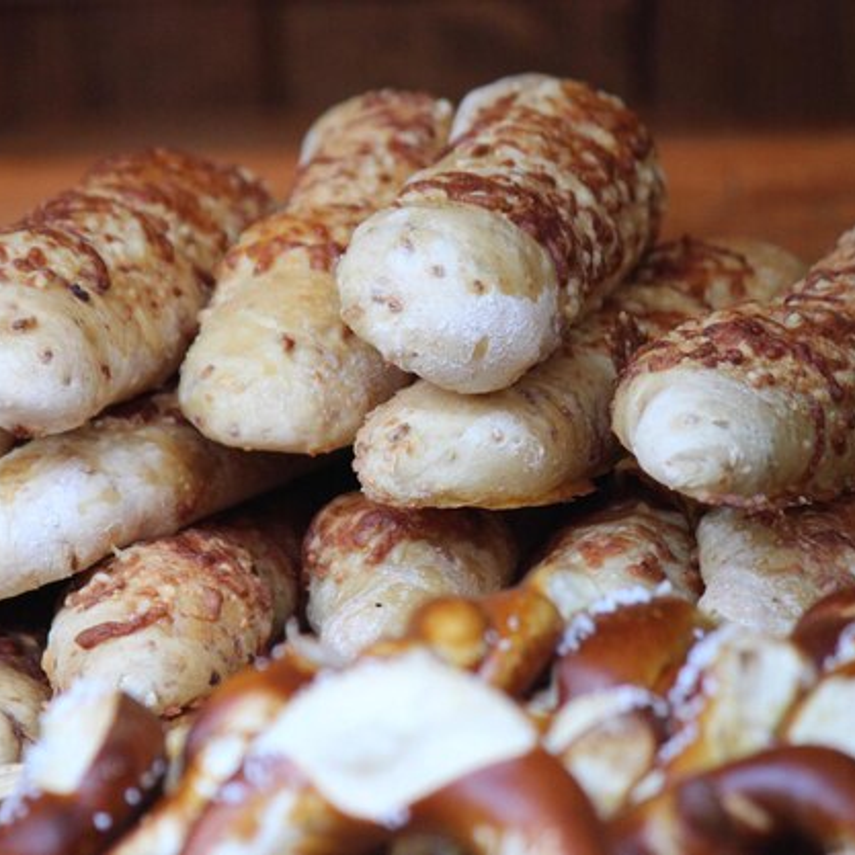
| the salted pretzel at (618,691) depth (from camera) | 0.73 m. |
| farther from viewpoint the bread roll at (552,394) vs pixel (665,710) | The bread roll at (552,394). |
| d(the salted pretzel at (618,691), the bread roll at (552,394)) | 0.25 m. |
